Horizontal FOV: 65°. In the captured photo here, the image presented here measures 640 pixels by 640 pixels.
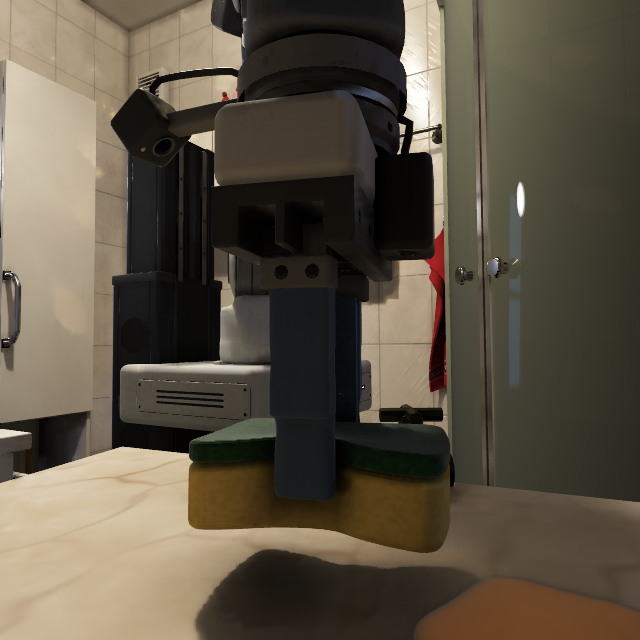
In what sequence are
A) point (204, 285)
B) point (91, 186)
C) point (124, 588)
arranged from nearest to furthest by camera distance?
point (124, 588) < point (204, 285) < point (91, 186)

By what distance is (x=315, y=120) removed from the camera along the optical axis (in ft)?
0.496

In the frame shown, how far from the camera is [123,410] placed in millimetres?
768

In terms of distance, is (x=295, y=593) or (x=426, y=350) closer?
(x=295, y=593)

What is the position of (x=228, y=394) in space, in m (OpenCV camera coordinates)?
(-0.122, 0.100, 0.670)

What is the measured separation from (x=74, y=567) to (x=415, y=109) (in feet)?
6.285

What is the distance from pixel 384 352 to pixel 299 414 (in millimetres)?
1725

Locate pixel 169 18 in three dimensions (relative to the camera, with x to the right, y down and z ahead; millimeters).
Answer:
(-744, -1490, 2477)

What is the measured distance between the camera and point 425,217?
182 mm

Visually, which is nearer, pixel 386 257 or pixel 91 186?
pixel 386 257

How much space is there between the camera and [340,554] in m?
0.222

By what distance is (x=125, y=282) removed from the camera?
845 millimetres

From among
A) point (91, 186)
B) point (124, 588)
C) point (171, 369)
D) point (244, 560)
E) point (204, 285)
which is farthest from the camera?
point (91, 186)

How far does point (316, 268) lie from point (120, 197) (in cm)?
264.6

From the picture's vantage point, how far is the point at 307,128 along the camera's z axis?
15.2cm

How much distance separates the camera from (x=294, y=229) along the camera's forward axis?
16.3 centimetres

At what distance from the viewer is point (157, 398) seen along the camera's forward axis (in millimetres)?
732

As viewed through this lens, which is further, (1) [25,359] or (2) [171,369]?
(1) [25,359]

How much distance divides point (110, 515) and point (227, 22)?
0.923 metres

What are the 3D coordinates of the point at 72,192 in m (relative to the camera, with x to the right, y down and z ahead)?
(-0.954, -0.492, 1.932)

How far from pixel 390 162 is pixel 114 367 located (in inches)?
30.67

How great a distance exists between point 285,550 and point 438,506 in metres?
0.094

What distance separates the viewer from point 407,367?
1.830 m
